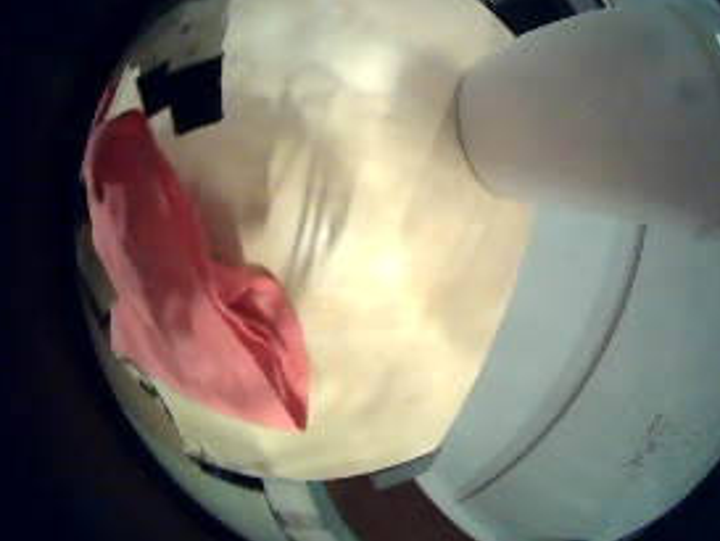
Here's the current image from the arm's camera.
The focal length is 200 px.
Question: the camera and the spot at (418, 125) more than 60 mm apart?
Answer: yes

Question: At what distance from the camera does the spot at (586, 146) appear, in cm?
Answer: around 4.2 cm

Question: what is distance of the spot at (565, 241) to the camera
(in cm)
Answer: around 38.7 cm

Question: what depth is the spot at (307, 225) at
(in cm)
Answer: around 13.7 cm

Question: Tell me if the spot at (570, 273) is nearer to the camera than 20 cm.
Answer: no

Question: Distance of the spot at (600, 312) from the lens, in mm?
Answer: around 292 mm

